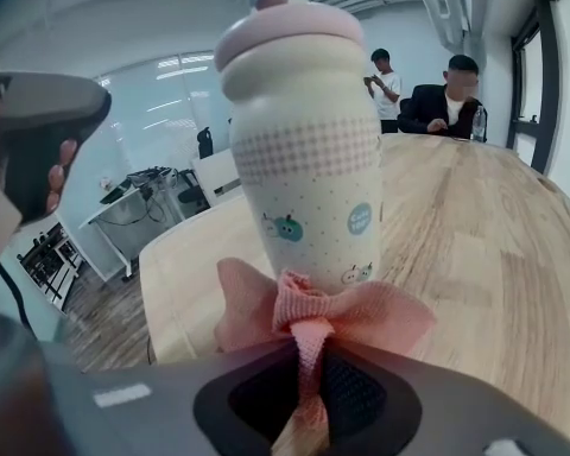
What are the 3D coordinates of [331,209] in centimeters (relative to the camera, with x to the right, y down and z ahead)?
(1.9, -0.8, 7.1)

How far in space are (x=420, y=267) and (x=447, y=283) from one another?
0.03 m

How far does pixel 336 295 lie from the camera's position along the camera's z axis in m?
0.10

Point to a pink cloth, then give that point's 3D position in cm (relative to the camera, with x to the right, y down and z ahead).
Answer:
[311,306], at (1.5, 4.7, 9.9)

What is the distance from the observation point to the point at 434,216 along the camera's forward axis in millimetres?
183

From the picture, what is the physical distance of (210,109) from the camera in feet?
8.23

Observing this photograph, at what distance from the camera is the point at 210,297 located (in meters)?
0.17

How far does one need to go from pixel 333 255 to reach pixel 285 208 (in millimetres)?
32

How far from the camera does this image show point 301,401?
80mm

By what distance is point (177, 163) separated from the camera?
2414mm

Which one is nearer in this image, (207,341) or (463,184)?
(207,341)

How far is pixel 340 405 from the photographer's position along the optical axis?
2.41 inches

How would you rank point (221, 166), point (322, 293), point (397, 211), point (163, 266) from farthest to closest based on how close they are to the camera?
1. point (221, 166)
2. point (163, 266)
3. point (397, 211)
4. point (322, 293)

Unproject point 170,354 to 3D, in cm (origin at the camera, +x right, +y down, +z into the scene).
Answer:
(-10.4, 10.4, 12.2)

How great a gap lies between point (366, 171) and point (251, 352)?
100mm

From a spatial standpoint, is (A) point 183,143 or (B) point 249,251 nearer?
(B) point 249,251

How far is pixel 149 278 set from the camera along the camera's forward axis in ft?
0.77

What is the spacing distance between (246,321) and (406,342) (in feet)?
0.39
